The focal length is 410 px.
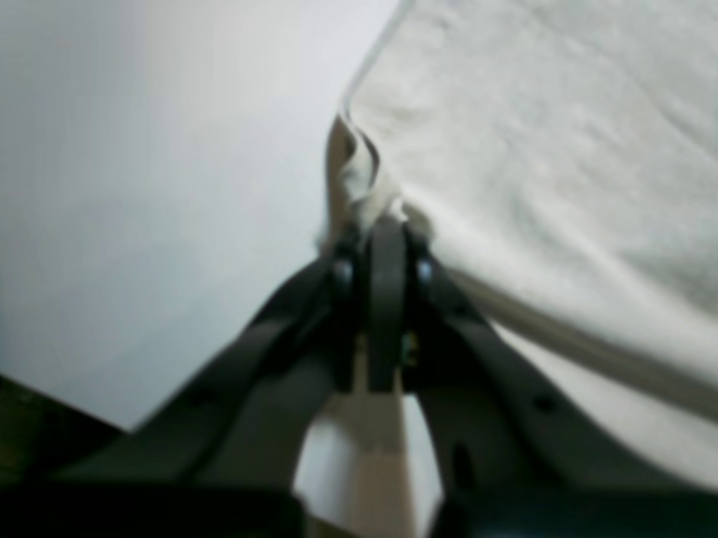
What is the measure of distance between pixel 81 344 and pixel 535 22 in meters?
0.181

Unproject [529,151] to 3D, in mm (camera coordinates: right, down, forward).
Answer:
(59, -41, 139)

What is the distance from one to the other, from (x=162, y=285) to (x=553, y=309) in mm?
118

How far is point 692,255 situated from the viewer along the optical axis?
0.432 ft

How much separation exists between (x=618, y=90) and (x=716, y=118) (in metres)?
0.036

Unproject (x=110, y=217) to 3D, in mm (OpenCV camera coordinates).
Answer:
(-74, -15, 124)

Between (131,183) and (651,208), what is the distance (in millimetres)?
171

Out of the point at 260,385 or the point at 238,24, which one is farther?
the point at 238,24

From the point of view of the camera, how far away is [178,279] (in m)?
0.122

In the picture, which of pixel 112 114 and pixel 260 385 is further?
pixel 112 114

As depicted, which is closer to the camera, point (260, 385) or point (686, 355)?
point (260, 385)

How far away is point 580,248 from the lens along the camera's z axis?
134mm

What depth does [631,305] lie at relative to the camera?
0.130m

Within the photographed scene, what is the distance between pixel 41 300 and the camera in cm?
12.1

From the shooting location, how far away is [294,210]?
0.411ft

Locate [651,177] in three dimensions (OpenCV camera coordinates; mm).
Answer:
(102, -32, 139)

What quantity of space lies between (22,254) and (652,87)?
0.703 feet

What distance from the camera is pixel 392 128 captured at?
13.5 cm

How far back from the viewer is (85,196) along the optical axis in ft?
0.409

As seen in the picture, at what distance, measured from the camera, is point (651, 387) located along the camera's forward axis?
0.128 metres

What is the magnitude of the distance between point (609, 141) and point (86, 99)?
17.3 centimetres
